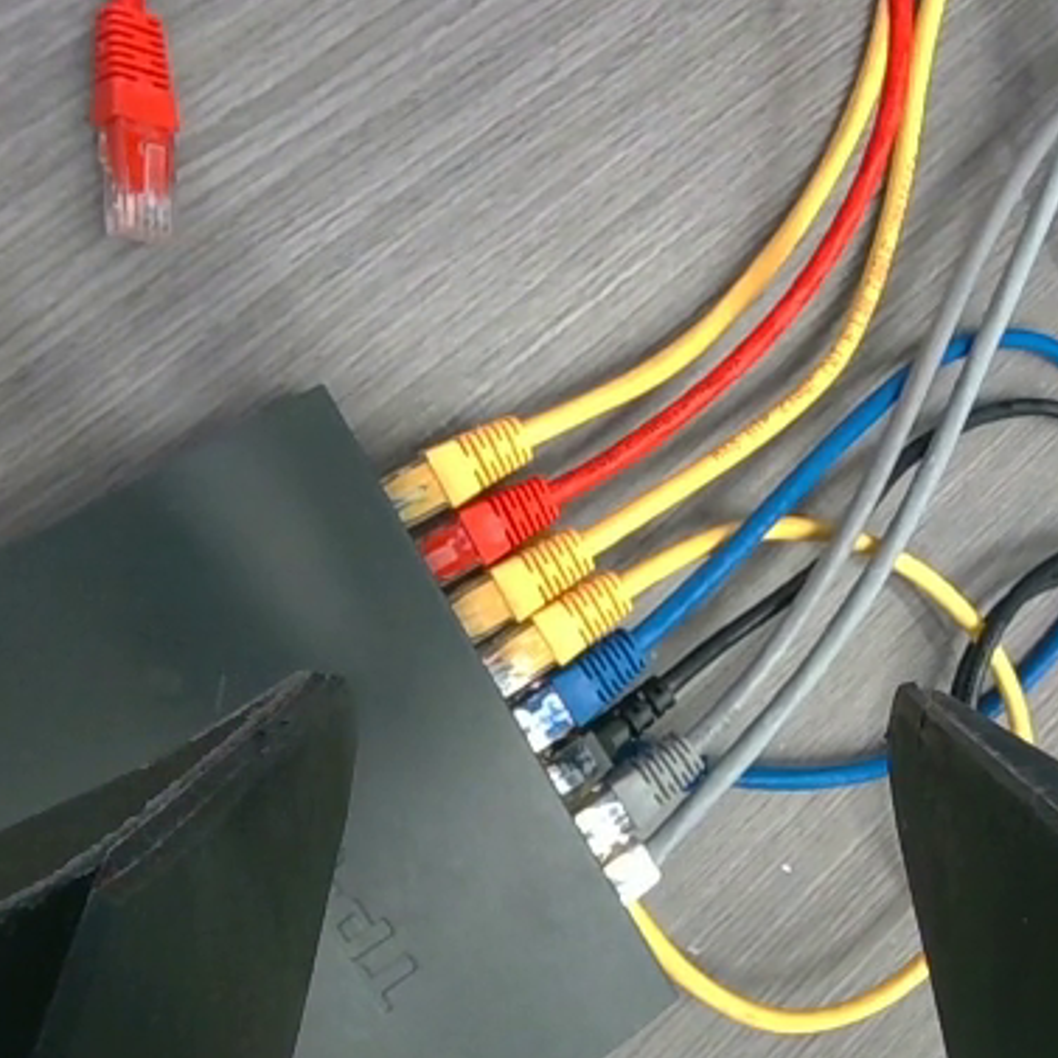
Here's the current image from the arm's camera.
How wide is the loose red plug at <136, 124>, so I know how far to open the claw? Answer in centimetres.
1.5 centimetres
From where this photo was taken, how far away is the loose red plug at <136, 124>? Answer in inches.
8.3 inches
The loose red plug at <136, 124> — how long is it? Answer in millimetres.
43 millimetres
